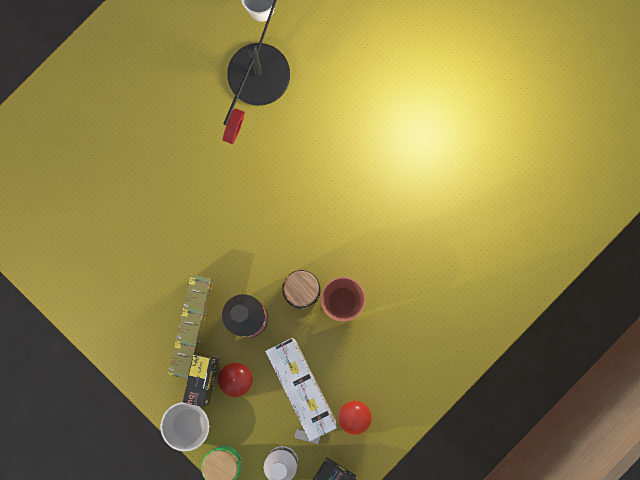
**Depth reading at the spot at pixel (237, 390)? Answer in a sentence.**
The spot at pixel (237, 390) sits about 2.74 m away.

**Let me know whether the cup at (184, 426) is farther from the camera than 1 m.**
yep

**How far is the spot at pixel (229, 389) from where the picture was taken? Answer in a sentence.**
That's 2.74 m.

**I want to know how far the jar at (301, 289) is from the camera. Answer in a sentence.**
The camera is 2.71 m from the jar at (301, 289).

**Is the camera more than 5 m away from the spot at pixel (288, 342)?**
nope

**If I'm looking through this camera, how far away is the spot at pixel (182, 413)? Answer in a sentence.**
I'd say 2.79 m.

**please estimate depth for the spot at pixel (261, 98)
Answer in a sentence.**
It's roughly 2.82 m from the lens.

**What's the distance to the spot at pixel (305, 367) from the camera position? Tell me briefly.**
Estimated at 2.50 m.

